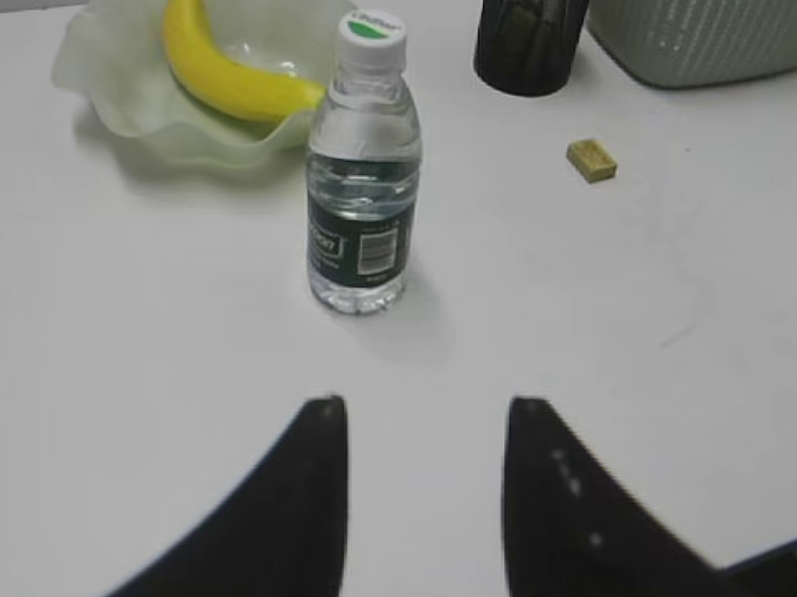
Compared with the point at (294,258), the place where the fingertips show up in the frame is lower.
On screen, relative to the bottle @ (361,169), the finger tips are lower.
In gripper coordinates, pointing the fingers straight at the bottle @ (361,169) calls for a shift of 3 cm to the left and 3 cm down.
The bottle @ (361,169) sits 28 cm from the gripper's fingertips.
